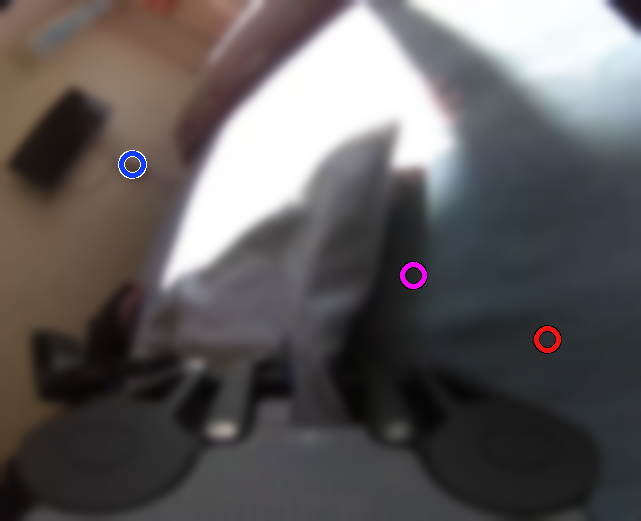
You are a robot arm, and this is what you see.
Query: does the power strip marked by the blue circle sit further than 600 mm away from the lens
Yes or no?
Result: Yes
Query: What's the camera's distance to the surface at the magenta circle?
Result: The surface at the magenta circle sits about 144 mm away.
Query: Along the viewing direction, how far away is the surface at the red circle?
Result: 83 mm, roughly.
